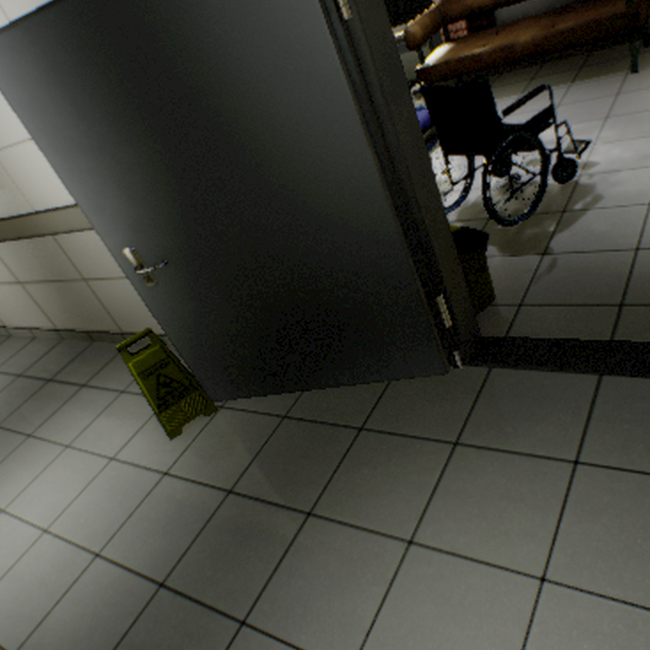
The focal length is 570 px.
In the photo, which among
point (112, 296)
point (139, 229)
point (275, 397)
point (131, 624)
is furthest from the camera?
point (112, 296)

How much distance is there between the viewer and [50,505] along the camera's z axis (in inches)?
127

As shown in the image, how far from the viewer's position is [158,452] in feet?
10.6

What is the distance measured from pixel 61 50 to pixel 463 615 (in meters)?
2.55

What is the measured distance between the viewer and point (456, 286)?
266 centimetres

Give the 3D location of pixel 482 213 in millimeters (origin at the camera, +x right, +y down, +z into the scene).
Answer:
(1141, -796, 4062)

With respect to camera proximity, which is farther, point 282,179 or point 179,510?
point 179,510

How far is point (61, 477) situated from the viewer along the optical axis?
11.2 ft

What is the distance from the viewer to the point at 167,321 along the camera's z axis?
10.0 ft

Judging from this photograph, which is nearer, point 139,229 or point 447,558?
point 447,558

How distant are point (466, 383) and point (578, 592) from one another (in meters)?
1.12

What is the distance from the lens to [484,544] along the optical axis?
2013mm

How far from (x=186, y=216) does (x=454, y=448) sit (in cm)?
158

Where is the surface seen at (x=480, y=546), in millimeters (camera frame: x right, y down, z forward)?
(568, 805, 2013)

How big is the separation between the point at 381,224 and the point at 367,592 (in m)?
1.44

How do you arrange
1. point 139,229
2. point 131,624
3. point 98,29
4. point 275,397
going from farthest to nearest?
point 275,397 → point 139,229 → point 131,624 → point 98,29

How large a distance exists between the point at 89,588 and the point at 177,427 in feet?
3.11

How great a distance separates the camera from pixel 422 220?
7.88 ft

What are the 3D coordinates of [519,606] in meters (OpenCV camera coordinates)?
(0.63, 0.92, 1.79)

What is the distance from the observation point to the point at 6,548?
308 centimetres

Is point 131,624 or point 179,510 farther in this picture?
point 179,510

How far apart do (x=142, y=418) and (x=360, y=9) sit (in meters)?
2.65

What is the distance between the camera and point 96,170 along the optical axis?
2.58 m
